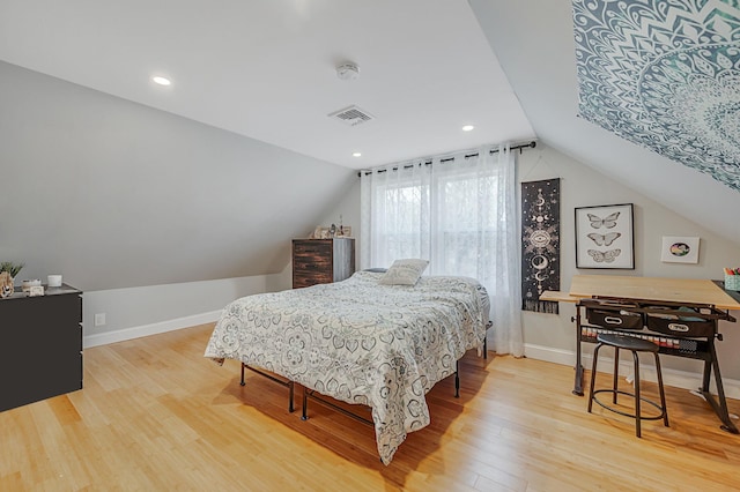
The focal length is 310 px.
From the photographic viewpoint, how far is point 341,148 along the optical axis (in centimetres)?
357

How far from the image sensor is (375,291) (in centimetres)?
318

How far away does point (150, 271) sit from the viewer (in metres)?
3.99

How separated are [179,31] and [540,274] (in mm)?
3620

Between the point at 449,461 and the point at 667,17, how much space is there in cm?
210

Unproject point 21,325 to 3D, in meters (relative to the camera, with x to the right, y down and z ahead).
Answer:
(-2.80, 0.64, 2.45)

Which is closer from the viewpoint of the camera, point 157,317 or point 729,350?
point 729,350

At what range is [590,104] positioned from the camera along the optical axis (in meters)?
1.66

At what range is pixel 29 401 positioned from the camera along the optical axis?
2.42 meters

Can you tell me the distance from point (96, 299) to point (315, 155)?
10.5 feet

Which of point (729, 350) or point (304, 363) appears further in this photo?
point (729, 350)

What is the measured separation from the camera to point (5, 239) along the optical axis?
8.86ft

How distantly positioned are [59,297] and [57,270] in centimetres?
88

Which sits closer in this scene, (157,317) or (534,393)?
(534,393)

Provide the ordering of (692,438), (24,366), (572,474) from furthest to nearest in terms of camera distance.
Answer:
1. (24,366)
2. (692,438)
3. (572,474)

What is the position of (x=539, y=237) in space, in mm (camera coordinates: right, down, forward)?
(1840, -94, 3314)

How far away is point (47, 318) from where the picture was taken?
8.44 ft

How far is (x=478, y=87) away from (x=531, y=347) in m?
2.75

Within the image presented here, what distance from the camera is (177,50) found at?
1.75m

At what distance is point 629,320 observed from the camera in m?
2.17

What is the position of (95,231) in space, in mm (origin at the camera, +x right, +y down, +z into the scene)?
(-2815, -148, 3127)

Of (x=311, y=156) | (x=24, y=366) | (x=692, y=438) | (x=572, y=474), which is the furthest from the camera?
(x=311, y=156)

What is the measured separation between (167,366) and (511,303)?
12.1ft
